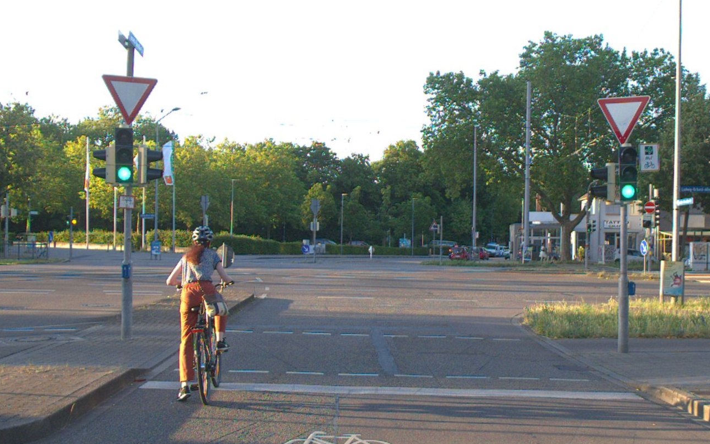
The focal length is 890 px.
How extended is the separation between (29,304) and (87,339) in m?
7.98

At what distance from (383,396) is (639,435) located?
9.28 ft

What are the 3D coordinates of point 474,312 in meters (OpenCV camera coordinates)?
(2.86, 2.05, 21.20)

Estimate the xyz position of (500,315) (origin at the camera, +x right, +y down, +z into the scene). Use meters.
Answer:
(3.38, 2.07, 20.55)

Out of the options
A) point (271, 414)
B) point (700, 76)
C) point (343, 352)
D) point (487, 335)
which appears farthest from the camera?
point (700, 76)

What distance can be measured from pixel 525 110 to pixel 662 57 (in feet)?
38.0

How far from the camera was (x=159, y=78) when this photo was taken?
46.5 ft

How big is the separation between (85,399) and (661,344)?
10.1 meters

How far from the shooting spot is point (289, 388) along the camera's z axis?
9.86 m

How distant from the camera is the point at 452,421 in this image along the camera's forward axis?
818 centimetres

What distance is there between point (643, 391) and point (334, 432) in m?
4.41

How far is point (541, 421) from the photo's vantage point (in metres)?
8.32

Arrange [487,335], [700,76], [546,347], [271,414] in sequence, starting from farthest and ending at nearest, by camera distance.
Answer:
[700,76] → [487,335] → [546,347] → [271,414]

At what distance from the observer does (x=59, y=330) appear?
1568 cm

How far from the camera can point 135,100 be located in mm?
14057

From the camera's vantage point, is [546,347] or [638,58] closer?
[546,347]

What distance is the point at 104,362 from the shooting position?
11.4 meters

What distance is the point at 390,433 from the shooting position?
7.71m

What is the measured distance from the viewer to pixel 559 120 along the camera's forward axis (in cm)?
6312

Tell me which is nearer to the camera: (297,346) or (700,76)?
(297,346)

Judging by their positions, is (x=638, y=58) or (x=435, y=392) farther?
(x=638, y=58)

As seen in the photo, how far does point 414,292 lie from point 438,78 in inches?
1690

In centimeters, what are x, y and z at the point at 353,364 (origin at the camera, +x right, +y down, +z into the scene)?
(-1, 183, 1197)
